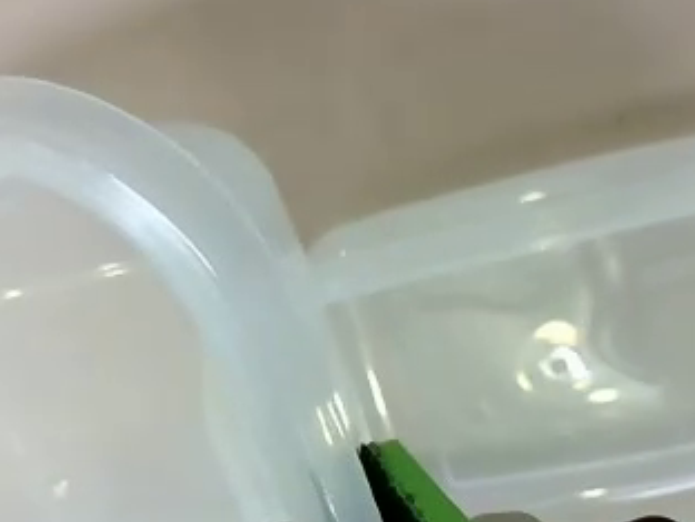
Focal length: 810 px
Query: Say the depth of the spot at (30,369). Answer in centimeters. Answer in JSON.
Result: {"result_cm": 33.4}
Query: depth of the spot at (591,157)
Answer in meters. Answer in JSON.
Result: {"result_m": 0.289}
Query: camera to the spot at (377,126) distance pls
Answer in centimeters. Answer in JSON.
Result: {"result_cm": 29.3}
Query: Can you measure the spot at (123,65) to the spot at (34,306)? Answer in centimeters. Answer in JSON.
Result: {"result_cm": 10.7}
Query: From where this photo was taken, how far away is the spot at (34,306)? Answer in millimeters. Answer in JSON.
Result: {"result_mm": 320}
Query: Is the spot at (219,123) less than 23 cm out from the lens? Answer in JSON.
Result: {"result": false}
